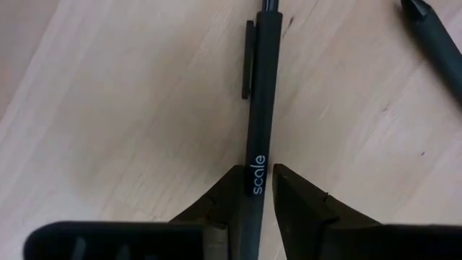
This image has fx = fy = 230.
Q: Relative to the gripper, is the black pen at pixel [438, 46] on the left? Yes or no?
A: no
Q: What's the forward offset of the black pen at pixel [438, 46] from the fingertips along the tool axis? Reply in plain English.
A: The remaining forward travel before the fingers are even with the black pen at pixel [438, 46] is 1.9 centimeters.
